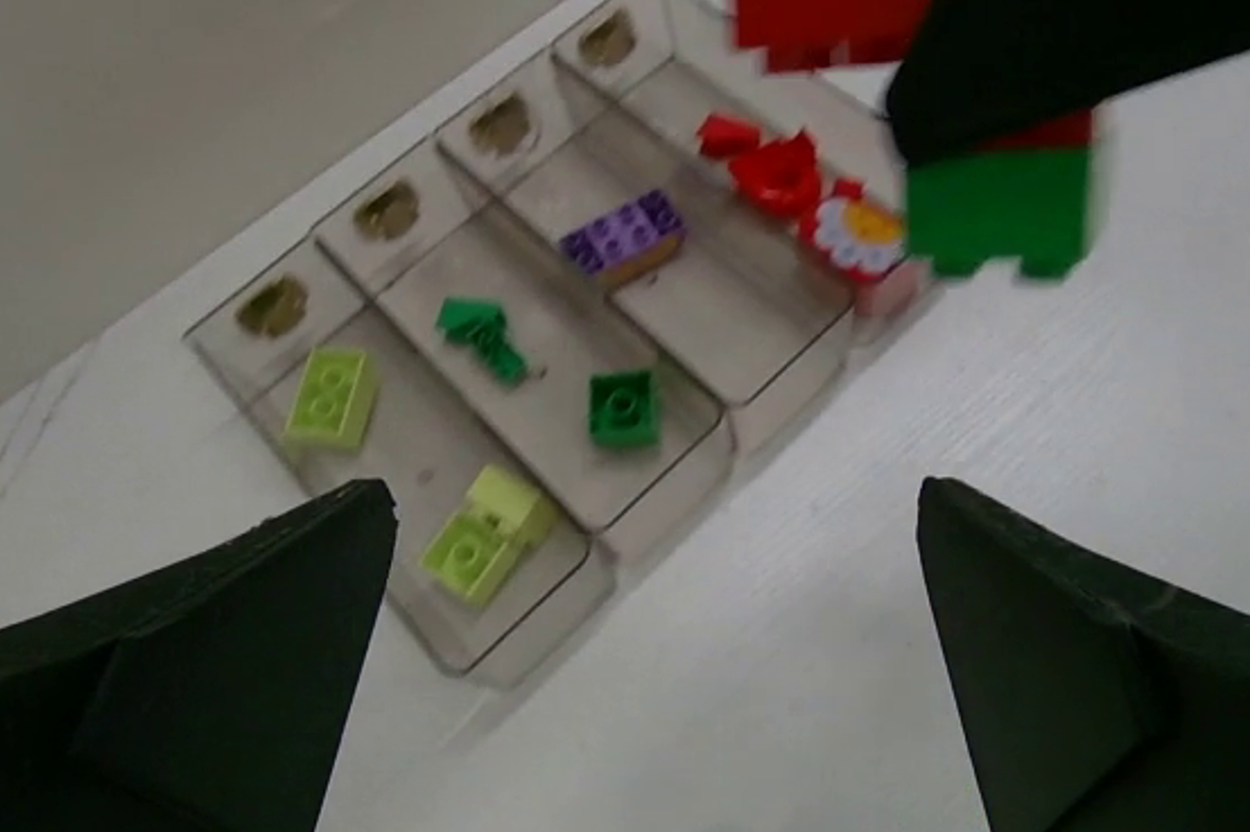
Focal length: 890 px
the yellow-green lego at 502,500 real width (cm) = 2.5
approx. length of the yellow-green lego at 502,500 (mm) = 42
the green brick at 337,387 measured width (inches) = 1.5
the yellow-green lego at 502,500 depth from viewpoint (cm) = 40.3
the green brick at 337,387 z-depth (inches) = 17.8
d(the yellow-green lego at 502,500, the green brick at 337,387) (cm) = 11.9
